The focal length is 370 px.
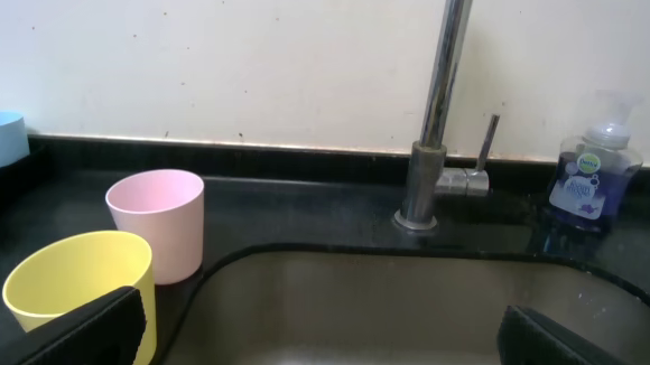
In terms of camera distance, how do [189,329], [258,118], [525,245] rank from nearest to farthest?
[189,329] → [525,245] → [258,118]

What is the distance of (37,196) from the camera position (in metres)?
0.412

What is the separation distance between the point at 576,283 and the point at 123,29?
539 millimetres

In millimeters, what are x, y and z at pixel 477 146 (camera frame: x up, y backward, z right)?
(47, -471, 196)

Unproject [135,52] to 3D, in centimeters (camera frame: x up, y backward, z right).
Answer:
(15.2, -42.4, -22.1)

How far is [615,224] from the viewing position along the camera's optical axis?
407mm

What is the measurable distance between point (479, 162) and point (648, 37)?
24.8cm

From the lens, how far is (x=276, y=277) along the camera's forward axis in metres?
0.332

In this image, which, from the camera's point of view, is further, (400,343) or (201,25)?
(201,25)

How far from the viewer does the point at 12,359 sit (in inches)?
2.30

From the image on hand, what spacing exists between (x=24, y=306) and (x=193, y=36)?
321mm

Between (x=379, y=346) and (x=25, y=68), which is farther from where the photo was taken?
(x=25, y=68)

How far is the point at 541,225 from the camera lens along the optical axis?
0.398m

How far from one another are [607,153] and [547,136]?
89mm

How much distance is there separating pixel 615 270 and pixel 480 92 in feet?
0.763

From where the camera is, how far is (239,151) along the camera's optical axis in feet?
1.489

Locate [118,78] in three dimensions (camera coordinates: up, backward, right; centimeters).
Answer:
(12.5, -43.9, -24.9)

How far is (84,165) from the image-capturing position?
463 millimetres

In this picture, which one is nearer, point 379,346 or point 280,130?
point 379,346

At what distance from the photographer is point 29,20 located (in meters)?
0.413

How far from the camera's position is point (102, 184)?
0.443 m

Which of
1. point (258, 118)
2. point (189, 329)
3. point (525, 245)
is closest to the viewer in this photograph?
point (189, 329)

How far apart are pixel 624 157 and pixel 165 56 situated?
514mm
